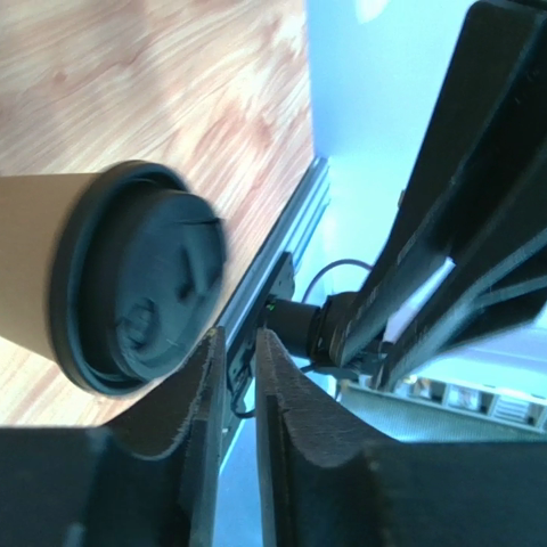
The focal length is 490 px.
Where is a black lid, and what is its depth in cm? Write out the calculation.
Pixel: (143, 251)
Edge pixels: (116, 393), (159, 165)
Size in pixels = sqrt((159 - 116)**2 + (393 - 165)**2) = 232 px
Physical size ~ 8.3 cm
Distance from the camera = focal length * physical size / size in pixels = 490 * 8.3 / 232 = 17.5 cm
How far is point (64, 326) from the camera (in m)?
0.152
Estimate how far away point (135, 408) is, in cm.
8.7
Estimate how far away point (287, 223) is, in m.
0.635
